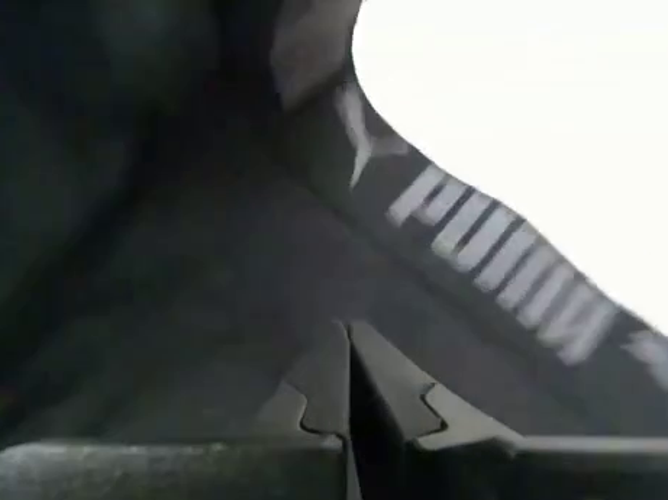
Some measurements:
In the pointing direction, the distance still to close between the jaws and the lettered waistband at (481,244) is 6.0 cm.
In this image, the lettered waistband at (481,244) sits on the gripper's right.
